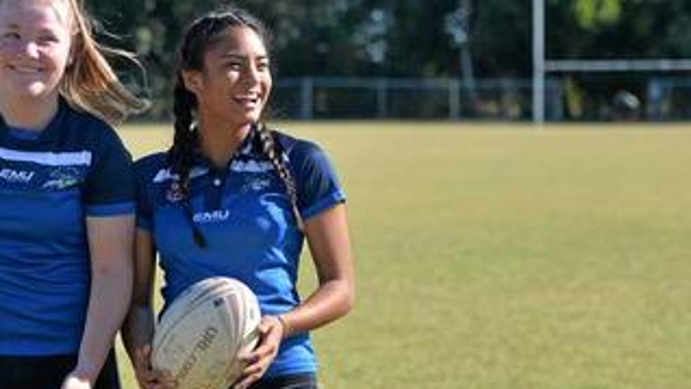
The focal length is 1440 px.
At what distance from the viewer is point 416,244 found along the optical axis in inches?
587

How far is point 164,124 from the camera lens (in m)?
55.2

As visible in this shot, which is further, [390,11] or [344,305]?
[390,11]

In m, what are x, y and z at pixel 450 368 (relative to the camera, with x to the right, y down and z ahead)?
(0.61, 1.01, 8.45)

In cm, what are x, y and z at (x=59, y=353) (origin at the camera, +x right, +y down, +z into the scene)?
(-72, 40, 362)

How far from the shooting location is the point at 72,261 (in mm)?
3620

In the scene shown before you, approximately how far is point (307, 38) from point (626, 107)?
15.5 meters

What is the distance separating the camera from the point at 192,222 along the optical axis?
3677mm

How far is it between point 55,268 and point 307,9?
64884 mm

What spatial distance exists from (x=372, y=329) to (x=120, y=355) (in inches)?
73.0

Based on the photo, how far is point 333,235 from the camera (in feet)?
12.3

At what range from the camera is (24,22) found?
11.9ft

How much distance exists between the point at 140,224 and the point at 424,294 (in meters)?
7.79

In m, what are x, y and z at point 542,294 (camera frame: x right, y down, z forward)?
(1.54, 0.78, 11.46)

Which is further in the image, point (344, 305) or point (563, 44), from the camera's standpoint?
point (563, 44)

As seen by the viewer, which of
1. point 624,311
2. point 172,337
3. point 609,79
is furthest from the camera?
point 609,79

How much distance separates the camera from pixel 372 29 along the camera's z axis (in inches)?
2698

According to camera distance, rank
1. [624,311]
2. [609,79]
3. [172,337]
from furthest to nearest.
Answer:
[609,79], [624,311], [172,337]

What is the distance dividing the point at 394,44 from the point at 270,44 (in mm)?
64696

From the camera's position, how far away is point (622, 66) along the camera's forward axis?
61.2 m

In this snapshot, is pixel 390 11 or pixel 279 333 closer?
pixel 279 333

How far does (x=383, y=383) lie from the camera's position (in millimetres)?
8038

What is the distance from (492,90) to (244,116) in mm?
61574
